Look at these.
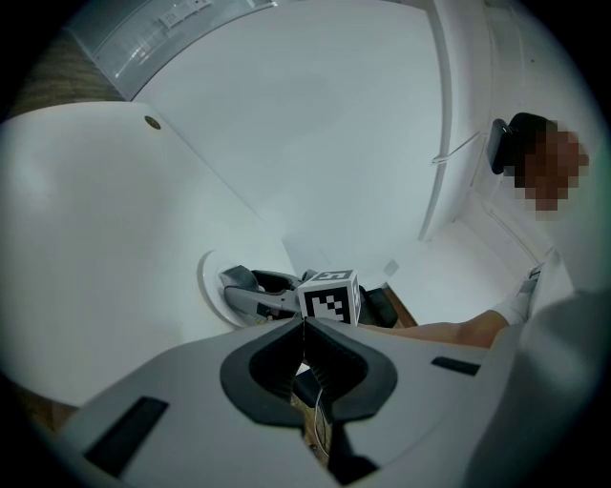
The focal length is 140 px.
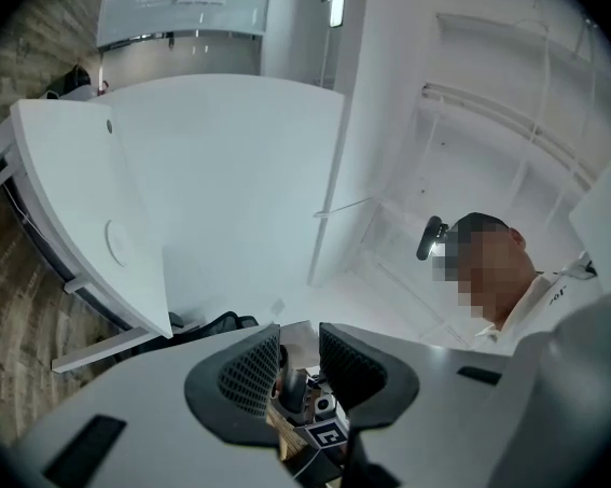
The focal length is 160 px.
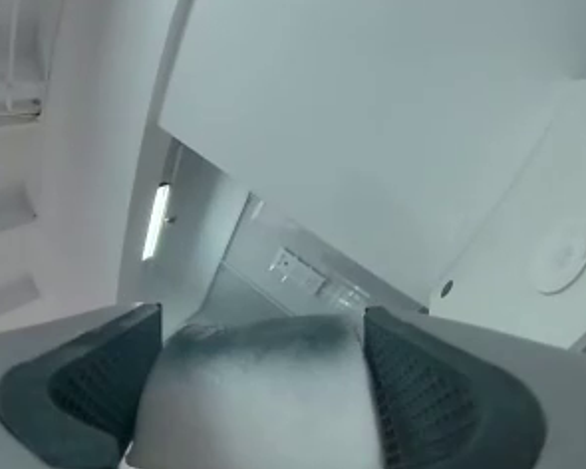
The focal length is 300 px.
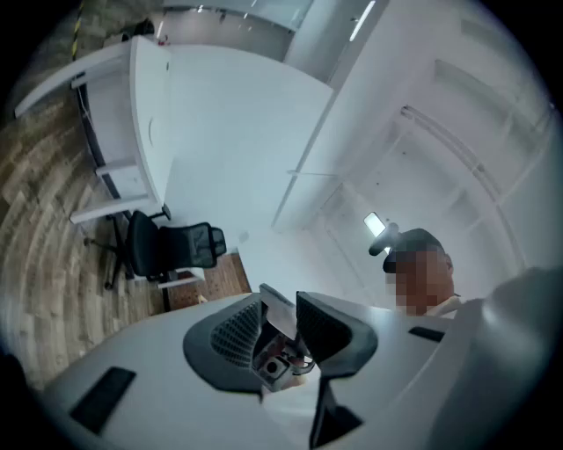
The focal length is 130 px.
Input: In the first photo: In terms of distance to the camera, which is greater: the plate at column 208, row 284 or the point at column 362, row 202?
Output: That's the point at column 362, row 202.
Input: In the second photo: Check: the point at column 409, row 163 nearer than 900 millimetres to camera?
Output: No
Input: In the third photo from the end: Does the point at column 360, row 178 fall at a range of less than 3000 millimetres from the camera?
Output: Yes
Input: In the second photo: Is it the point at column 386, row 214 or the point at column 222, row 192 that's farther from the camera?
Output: It's the point at column 386, row 214.
